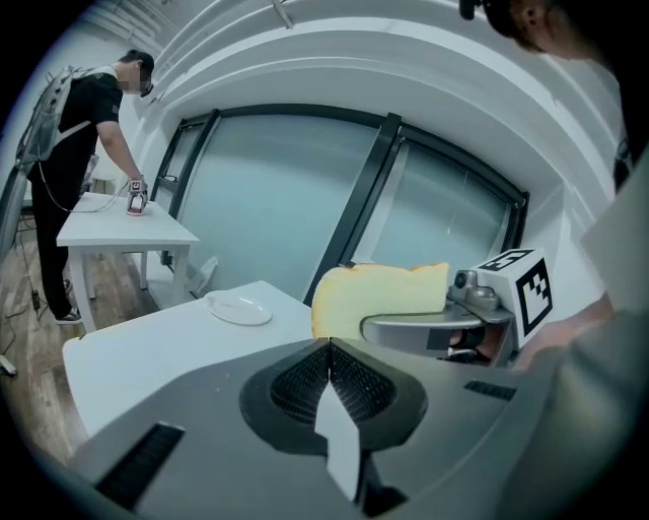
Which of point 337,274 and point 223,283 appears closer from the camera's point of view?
point 337,274

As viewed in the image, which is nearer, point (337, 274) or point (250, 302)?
point (337, 274)

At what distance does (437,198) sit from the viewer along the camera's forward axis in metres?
0.67

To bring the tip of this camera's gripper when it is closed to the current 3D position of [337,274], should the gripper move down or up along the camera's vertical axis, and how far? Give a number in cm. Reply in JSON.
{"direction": "up", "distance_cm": 4.1}

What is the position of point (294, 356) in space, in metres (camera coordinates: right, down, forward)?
(-0.018, 0.054, 0.077)

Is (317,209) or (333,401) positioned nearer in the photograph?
(333,401)

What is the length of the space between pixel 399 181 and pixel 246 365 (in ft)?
2.97

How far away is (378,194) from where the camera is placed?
0.71 metres

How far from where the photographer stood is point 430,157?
64.5 cm

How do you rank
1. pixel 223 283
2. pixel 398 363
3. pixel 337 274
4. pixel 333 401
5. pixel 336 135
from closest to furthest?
pixel 398 363 → pixel 337 274 → pixel 333 401 → pixel 336 135 → pixel 223 283

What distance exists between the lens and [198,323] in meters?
0.26

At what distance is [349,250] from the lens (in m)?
0.74

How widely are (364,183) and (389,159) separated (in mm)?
203

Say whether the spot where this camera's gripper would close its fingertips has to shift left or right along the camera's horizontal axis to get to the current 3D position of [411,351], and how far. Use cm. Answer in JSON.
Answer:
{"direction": "right", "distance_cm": 6.1}

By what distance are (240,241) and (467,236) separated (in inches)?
54.68

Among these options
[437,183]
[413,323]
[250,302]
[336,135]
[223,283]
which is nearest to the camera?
[413,323]

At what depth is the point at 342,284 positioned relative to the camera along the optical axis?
0.14 meters

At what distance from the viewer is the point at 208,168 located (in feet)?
3.48

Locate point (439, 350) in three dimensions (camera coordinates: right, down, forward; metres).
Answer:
(0.092, 0.073, 0.097)

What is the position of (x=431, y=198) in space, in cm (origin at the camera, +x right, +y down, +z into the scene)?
(55.1, -33.0, 67.6)

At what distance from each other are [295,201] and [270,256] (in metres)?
0.37

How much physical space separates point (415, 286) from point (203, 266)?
1.43m

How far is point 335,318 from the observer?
0.449 ft

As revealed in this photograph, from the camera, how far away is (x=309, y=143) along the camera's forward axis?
31.98 inches

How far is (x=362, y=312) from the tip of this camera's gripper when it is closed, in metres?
0.04

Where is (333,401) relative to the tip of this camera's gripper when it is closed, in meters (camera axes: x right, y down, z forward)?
(0.005, 0.208, 0.116)
